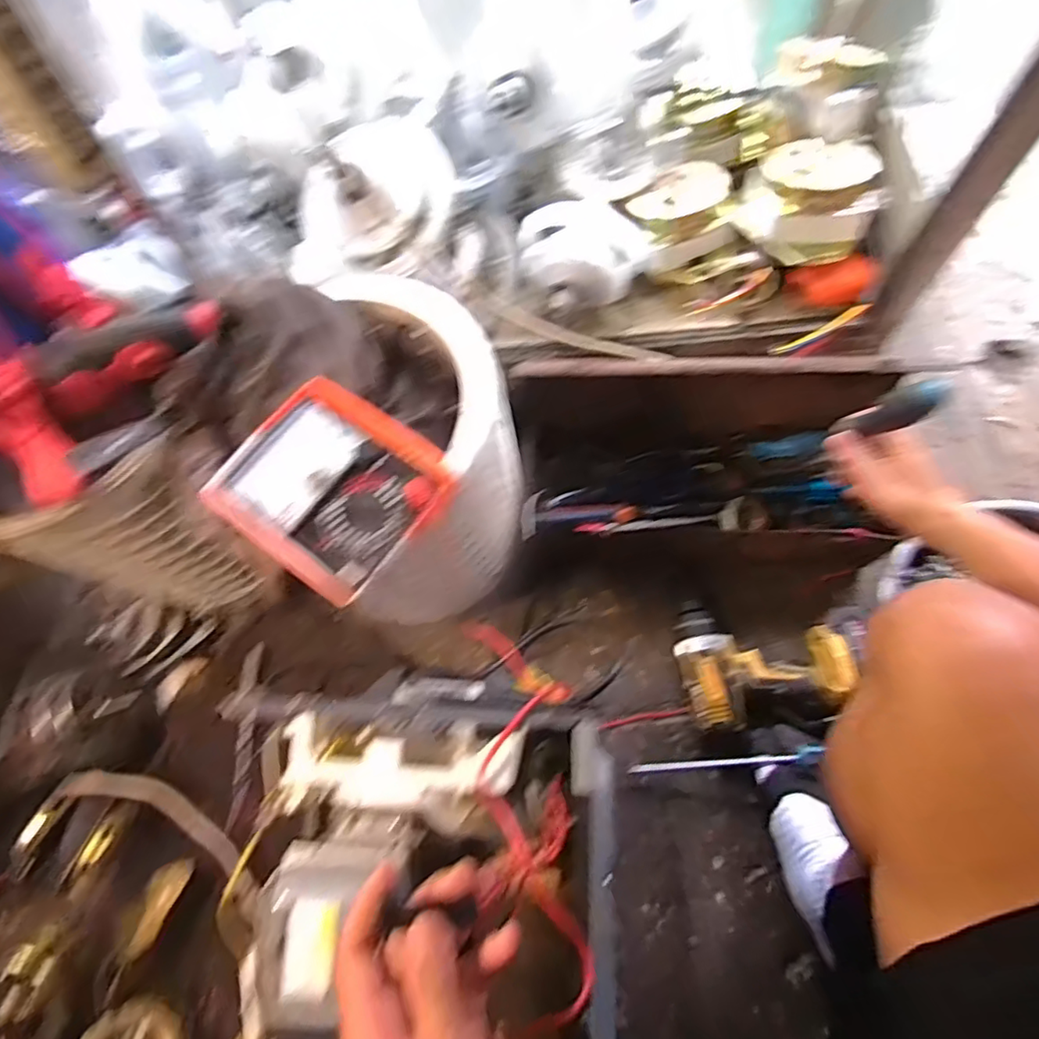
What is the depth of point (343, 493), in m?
0.459
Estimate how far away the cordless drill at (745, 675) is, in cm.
73.4
